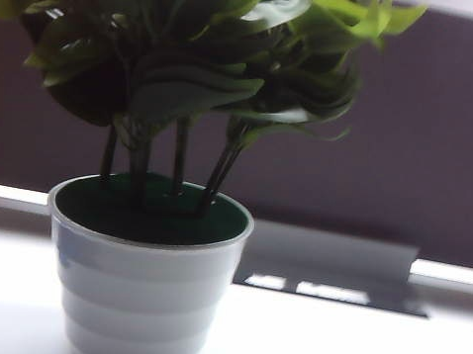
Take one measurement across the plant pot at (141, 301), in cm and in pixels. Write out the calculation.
Actual size ≈ 12.4 cm
Edges: (58, 274), (222, 294)
Apparent size = √((222 − 58)² + (294 − 274)²) = 165 px
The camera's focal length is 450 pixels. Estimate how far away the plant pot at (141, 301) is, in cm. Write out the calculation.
Depth = focal length × actual size / apparent size = 450 × 12.4 / 165 = 33.8 cm
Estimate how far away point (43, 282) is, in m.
0.480
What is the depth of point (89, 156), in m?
0.633
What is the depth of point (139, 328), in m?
0.329
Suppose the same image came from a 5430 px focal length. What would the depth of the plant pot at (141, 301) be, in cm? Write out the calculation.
Depth = focal length × actual size / apparent size = 5430 × 12.4 / 165 = 408.1 cm
